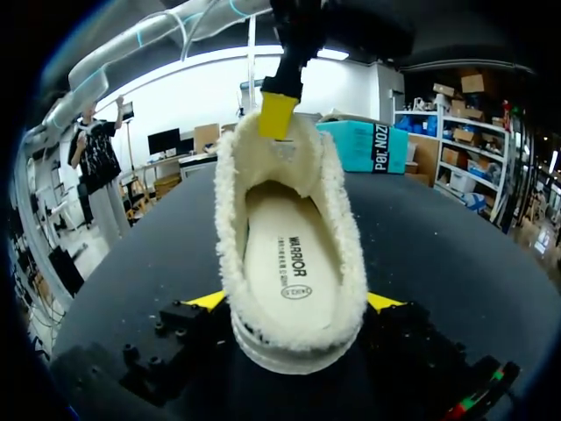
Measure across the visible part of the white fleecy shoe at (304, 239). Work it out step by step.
Real size ≈ 7.5 cm
Endpoints: (218, 253), (358, 231)
Size in the image = √((358 - 218)² + (253 - 231)²) = 142 px
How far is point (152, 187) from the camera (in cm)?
260.9
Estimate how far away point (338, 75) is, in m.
2.691
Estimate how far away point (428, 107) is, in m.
2.065
